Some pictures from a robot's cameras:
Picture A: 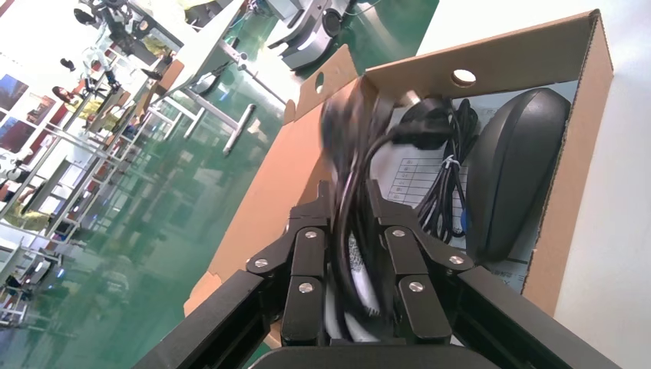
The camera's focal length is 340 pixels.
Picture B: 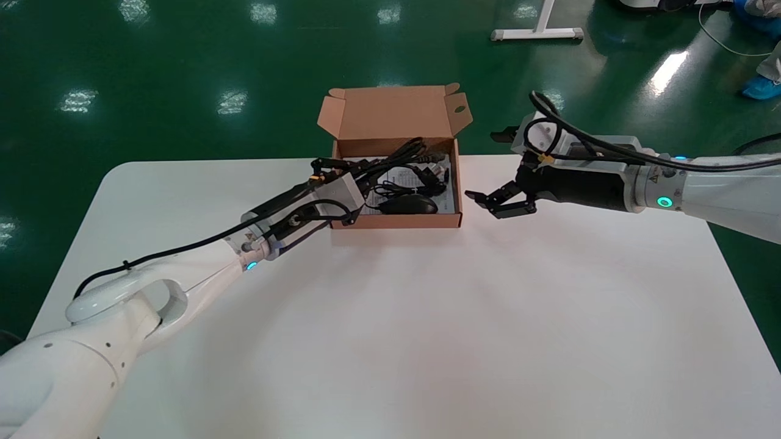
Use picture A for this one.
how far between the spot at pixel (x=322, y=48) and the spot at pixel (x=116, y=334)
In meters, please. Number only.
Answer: 2.88
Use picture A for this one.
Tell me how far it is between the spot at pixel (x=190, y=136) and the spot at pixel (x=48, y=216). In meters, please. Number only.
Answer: 3.34
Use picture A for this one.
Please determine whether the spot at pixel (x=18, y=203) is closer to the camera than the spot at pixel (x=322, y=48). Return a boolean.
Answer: false
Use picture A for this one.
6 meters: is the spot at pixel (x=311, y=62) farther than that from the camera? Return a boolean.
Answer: false
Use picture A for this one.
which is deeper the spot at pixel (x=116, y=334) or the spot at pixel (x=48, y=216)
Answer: spot at pixel (x=48, y=216)
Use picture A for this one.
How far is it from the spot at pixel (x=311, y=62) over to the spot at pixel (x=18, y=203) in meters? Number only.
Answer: 5.52
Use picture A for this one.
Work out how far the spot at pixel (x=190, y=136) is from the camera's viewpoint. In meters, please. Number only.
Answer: 4.12
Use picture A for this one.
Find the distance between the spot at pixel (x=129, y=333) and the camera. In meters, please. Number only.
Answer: 2.65
